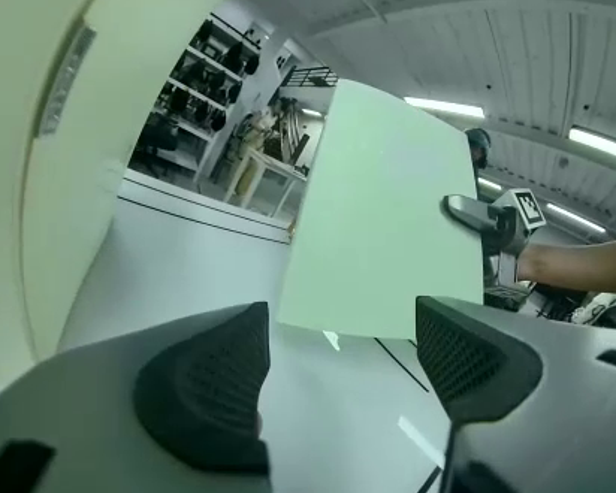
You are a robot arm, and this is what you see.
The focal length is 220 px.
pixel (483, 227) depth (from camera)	227 mm
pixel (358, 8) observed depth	1699 mm
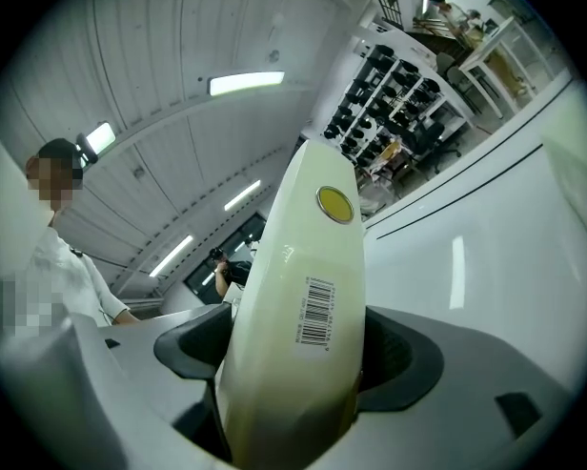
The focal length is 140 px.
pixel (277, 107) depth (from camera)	2383 mm
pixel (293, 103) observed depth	2597 mm
